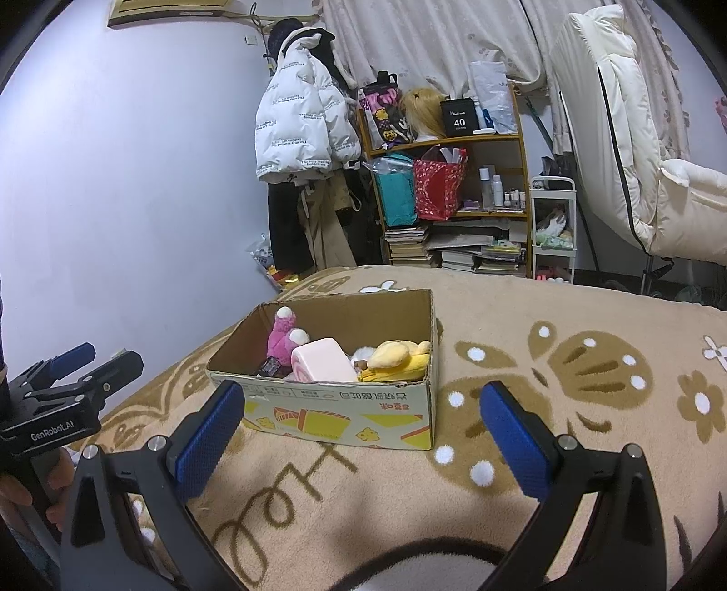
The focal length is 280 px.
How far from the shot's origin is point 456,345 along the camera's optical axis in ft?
1.282

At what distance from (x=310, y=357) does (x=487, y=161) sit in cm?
122.6

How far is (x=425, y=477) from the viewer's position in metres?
0.230

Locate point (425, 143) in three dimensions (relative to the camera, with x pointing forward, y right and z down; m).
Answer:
(1.022, 0.263, -0.662)

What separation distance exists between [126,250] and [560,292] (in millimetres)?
1472

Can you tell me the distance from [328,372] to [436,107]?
115.4 cm

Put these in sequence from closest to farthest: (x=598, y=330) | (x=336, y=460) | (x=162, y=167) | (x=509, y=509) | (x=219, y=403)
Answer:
(x=219, y=403) → (x=509, y=509) → (x=336, y=460) → (x=598, y=330) → (x=162, y=167)

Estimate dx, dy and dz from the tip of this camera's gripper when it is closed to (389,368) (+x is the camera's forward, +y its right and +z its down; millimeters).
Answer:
(121, 24, 24)

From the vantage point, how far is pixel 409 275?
2.122 ft

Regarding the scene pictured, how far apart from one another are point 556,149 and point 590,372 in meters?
1.097

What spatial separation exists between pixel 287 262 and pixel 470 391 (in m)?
1.167

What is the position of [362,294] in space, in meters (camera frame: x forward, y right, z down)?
(0.340, 0.001, -0.009)

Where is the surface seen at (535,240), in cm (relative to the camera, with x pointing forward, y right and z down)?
(95.4, 69.8, -24.6)

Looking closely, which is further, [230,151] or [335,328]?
[230,151]

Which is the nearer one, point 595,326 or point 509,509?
point 509,509

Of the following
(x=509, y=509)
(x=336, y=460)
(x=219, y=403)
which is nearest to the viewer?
(x=219, y=403)

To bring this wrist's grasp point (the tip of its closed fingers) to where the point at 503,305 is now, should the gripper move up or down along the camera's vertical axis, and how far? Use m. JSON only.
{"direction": "up", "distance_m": 0.030}

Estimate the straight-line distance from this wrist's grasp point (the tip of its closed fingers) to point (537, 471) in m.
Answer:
0.088

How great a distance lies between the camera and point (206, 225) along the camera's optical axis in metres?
1.165

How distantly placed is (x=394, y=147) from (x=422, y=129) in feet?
0.513

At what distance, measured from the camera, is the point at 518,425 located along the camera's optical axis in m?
0.074

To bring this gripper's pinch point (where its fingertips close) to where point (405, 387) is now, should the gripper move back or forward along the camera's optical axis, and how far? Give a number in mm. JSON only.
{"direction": "forward", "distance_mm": 78}

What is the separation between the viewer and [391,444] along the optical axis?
10.27 inches

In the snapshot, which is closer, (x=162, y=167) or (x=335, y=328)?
(x=335, y=328)

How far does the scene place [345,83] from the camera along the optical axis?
1.109 metres

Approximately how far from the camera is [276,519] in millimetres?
207

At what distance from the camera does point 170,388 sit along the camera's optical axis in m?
0.436
